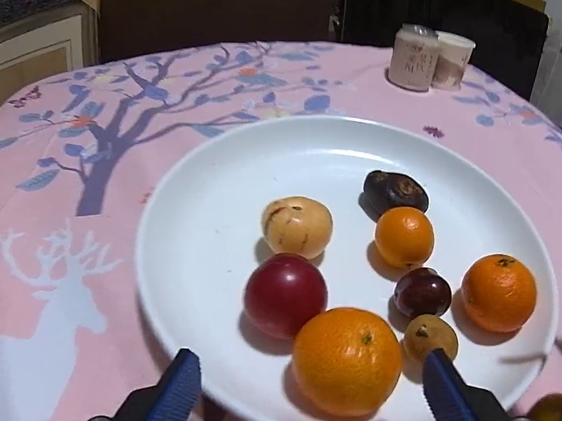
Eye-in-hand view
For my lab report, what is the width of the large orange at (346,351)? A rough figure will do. Roughly 4 centimeters.
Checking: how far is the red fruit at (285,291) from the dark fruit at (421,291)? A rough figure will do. Roughly 7 centimeters.
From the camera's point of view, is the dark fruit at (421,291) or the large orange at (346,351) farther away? The dark fruit.
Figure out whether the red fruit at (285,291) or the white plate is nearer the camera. The red fruit.
